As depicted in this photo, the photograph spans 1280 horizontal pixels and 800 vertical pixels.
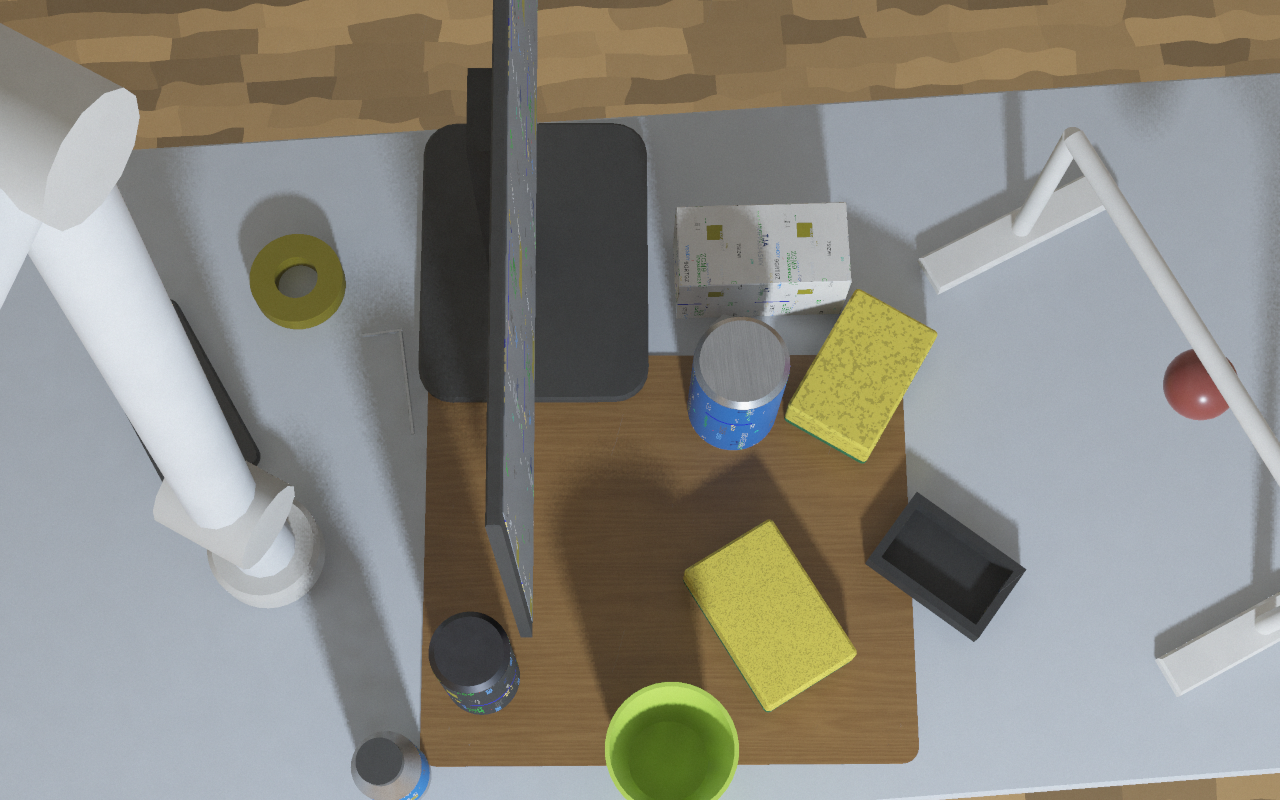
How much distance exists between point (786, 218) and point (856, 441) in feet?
0.55

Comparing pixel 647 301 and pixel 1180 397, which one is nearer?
pixel 1180 397

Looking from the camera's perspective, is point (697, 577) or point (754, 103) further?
point (754, 103)

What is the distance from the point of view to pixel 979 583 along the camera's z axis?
138.5cm

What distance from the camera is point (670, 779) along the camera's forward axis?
1344 millimetres

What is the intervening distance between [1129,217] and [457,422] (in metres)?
0.50

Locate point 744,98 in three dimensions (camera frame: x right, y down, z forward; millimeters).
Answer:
(132, -381, 2433)

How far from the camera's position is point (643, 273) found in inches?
56.61

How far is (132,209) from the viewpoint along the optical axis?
1459mm

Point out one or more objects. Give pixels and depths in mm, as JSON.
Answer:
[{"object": "tray", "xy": [945, 567], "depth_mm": 1388}, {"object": "ball", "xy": [1192, 388], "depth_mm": 1262}]

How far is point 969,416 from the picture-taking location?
56.04 inches

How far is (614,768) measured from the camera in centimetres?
126.7

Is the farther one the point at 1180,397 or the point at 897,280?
the point at 897,280

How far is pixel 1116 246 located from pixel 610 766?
560 millimetres

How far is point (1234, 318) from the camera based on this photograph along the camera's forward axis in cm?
144.6

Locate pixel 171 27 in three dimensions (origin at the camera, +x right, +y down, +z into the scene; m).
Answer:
(-0.597, -0.475, 2.450)

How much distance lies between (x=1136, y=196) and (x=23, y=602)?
0.88 m

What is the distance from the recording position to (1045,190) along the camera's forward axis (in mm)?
1360
